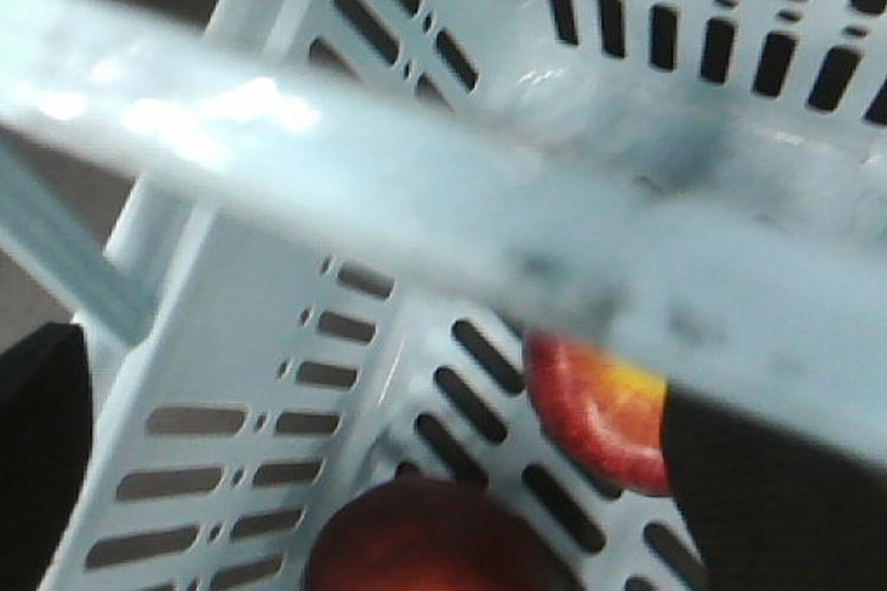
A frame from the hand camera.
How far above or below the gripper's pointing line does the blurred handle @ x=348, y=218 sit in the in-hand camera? Up by 4.0 centimetres.
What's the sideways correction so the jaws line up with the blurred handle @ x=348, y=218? Left by 0.3 centimetres.
